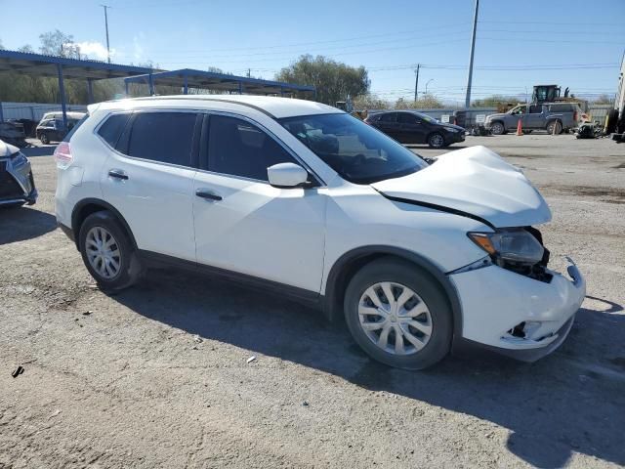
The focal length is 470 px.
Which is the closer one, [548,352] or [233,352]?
[548,352]

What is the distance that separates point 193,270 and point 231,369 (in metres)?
1.07

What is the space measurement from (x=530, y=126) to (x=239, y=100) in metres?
33.0

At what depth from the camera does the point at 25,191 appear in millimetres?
7586

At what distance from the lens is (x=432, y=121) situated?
20109 mm

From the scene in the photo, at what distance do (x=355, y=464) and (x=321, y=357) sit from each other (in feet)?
3.55

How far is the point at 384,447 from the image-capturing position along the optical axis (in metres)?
2.52

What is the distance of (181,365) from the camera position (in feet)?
11.0

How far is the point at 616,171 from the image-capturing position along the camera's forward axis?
40.4 ft

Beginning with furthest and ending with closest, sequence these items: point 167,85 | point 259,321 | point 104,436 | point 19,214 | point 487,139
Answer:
point 167,85
point 487,139
point 19,214
point 259,321
point 104,436

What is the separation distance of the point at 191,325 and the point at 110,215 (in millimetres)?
1383

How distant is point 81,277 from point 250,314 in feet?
6.95

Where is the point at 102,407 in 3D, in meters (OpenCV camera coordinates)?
(-1.27, 1.05, 2.87)

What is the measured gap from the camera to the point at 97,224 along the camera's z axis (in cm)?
451

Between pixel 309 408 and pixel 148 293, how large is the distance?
7.95ft

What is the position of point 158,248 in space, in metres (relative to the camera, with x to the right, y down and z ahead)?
(-1.36, 0.12, 4.18)

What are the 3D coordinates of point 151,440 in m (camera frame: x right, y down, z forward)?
(-0.88, 1.12, 2.59)

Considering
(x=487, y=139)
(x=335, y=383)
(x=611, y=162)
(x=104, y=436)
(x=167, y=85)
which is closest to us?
(x=104, y=436)

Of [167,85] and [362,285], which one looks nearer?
[362,285]

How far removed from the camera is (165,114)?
4184 millimetres

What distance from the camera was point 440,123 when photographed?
2012 centimetres

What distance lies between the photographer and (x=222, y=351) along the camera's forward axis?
353 cm

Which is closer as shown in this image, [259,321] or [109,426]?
[109,426]
